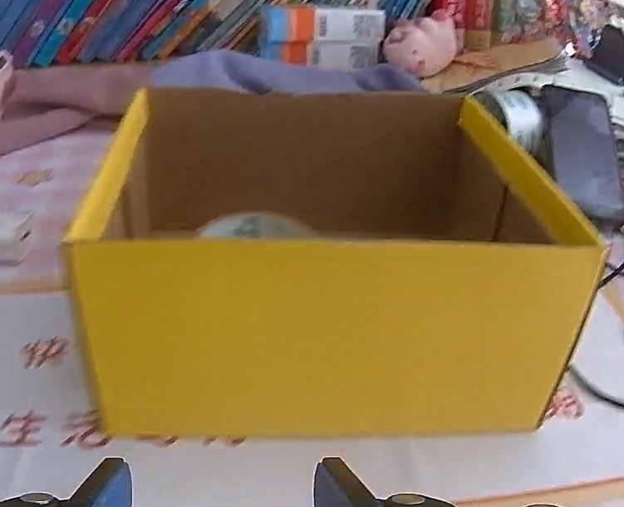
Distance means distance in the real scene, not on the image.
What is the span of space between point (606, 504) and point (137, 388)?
9.99 inches

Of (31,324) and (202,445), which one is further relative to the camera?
(31,324)

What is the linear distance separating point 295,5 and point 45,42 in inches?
13.15

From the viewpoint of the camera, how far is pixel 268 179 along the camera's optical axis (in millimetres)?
466

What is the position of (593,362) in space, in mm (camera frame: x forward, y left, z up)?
(383, -191, -67)

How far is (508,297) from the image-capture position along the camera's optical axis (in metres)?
0.27

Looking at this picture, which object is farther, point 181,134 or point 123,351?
point 181,134

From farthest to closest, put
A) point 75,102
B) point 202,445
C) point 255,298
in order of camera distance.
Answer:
point 75,102, point 202,445, point 255,298

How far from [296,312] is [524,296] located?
4.15 inches

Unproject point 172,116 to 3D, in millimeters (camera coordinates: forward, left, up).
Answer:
(432, 98, 100)

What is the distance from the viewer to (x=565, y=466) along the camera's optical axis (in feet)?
1.01

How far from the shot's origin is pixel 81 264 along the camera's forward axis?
9.60 inches

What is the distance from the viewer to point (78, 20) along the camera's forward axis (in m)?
0.74

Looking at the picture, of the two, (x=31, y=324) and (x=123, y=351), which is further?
(x=31, y=324)

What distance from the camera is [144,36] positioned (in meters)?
0.77

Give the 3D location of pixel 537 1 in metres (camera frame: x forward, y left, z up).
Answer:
(0.732, -0.302, 0.332)

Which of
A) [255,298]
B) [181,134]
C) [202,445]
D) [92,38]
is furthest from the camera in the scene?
[92,38]

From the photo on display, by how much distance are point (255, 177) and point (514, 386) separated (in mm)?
250

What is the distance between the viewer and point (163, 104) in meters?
0.43

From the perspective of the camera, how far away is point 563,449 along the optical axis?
12.54 inches

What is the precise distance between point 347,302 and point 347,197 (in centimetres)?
22.5

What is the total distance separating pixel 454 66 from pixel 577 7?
0.21 m

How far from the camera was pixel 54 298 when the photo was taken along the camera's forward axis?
0.40 metres
